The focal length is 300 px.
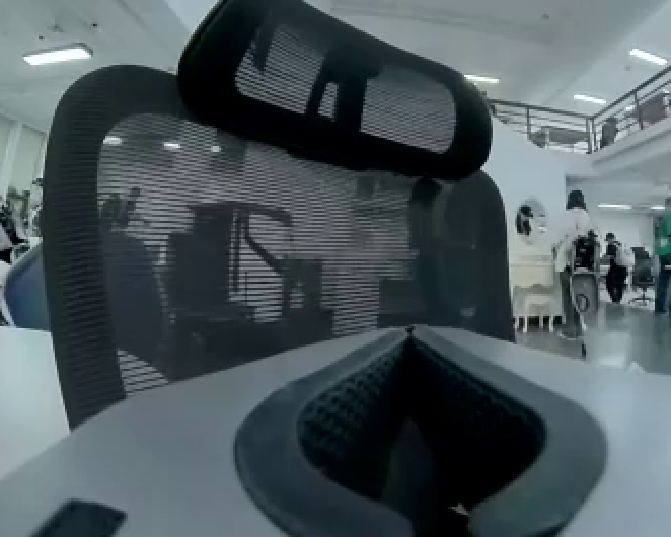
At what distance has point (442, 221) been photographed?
354 millimetres

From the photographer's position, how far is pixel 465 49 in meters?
5.01

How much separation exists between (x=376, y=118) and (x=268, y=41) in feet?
0.45

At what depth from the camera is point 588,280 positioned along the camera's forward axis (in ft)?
7.28

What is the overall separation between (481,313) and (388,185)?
0.20 metres

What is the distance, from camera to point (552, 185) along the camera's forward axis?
2.75 meters

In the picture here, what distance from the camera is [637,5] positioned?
2147 millimetres

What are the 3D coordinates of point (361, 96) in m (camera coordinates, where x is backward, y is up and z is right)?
(-0.285, 0.179, 0.022)

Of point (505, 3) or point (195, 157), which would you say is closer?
point (195, 157)

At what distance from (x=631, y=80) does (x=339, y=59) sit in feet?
27.10

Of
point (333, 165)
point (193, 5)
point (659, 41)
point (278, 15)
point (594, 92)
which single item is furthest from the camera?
point (594, 92)

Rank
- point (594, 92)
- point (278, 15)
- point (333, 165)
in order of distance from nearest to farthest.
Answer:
1. point (278, 15)
2. point (333, 165)
3. point (594, 92)

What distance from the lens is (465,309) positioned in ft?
1.20

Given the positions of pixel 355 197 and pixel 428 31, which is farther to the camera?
pixel 428 31

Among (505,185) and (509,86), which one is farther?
(509,86)

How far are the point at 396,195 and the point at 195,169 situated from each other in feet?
0.68

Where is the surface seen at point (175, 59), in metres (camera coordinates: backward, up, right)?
(-2.475, 1.907, -1.690)

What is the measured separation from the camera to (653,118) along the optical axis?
250.9cm

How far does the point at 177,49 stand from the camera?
7.545 ft

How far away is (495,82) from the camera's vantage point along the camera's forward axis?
5792 mm

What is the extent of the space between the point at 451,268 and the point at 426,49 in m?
7.16

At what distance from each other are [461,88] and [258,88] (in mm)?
243

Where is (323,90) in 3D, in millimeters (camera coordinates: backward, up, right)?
(-265, 171, -18)
